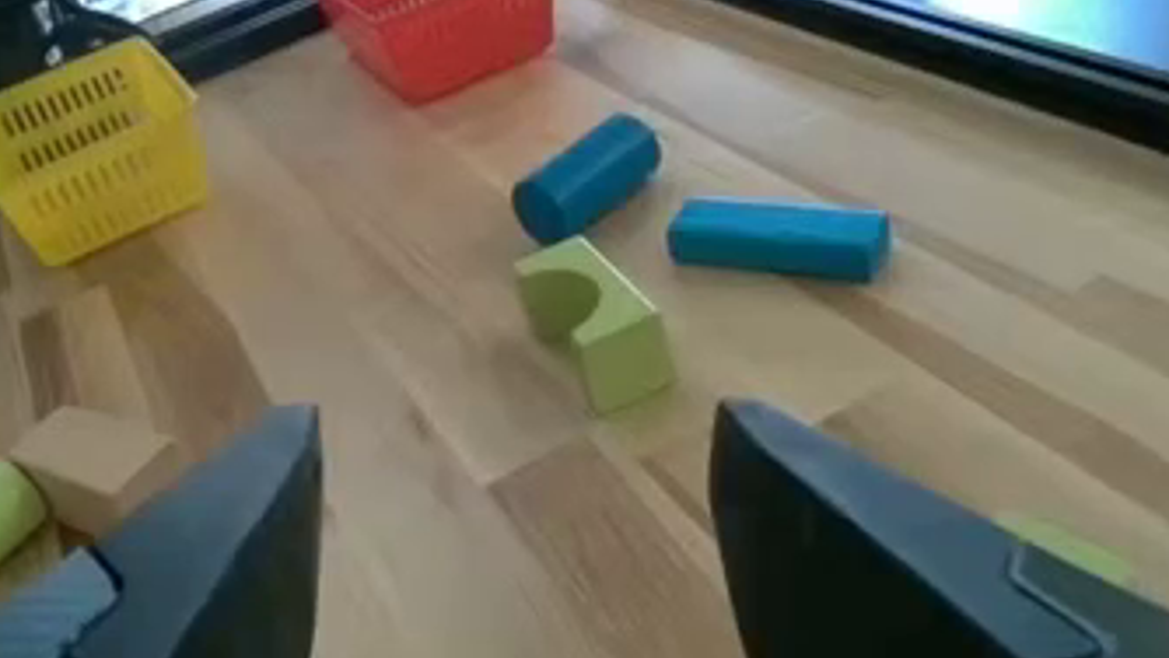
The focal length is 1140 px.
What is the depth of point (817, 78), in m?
0.533
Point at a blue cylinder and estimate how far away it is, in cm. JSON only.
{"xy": [600, 169], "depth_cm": 46.6}
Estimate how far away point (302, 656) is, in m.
0.095
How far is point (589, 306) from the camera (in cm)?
39.5
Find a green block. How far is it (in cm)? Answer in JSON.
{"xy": [586, 302], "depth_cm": 39.7}
